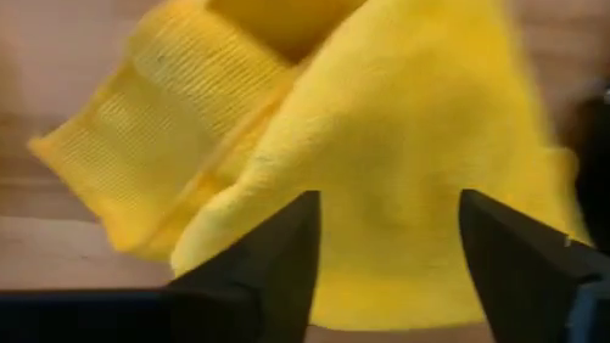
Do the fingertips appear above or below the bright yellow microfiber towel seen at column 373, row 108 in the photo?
below
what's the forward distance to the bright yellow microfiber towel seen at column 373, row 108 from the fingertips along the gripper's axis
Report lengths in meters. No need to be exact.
0.02
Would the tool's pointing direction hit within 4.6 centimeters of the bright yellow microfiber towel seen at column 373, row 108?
yes
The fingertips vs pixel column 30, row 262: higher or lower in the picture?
higher
